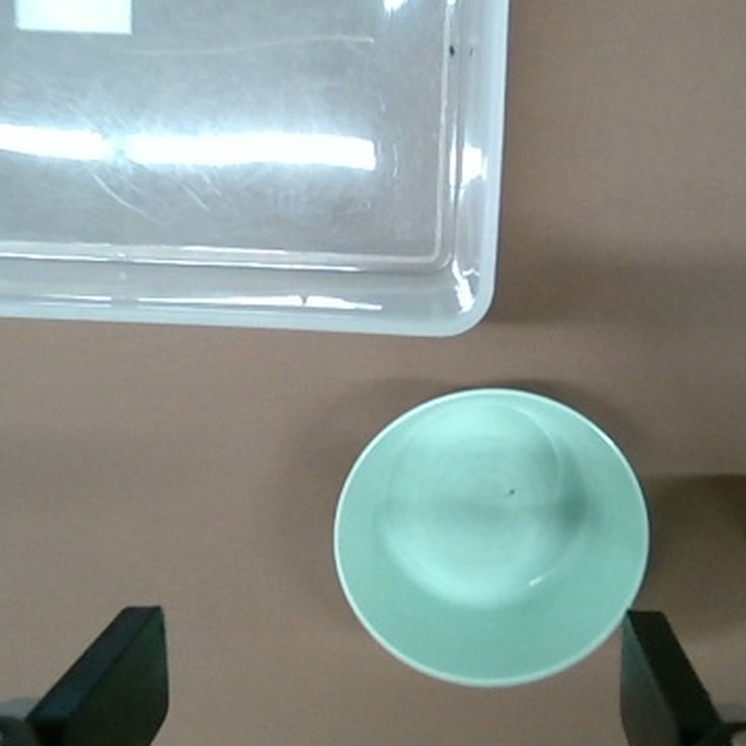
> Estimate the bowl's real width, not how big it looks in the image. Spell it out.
Twelve centimetres
